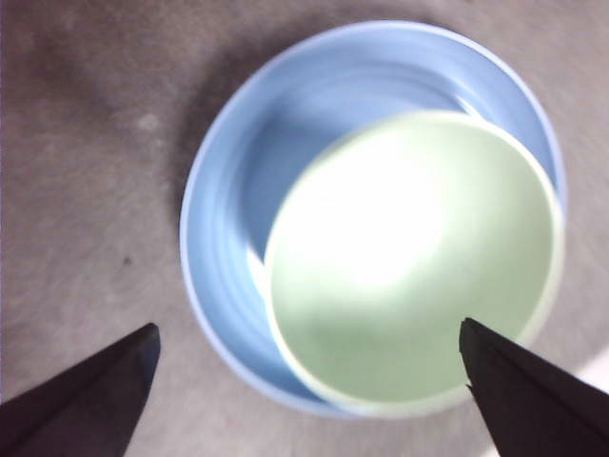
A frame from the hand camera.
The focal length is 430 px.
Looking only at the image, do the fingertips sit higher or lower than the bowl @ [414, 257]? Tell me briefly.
In the image, the fingertips appear lower than the bowl @ [414, 257].

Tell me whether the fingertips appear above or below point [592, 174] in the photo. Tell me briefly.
The fingertips appear below point [592, 174] in the photo.

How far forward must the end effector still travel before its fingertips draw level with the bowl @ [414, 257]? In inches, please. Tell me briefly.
Approximately 4.3 inches.

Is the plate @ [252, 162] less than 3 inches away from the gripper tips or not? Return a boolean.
false

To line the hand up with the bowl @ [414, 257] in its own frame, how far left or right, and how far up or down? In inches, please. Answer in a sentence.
It's 2.2 inches to the right and 1.0 inches down in the gripper's frame.

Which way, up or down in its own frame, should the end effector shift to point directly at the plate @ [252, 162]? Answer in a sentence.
You'd move up.

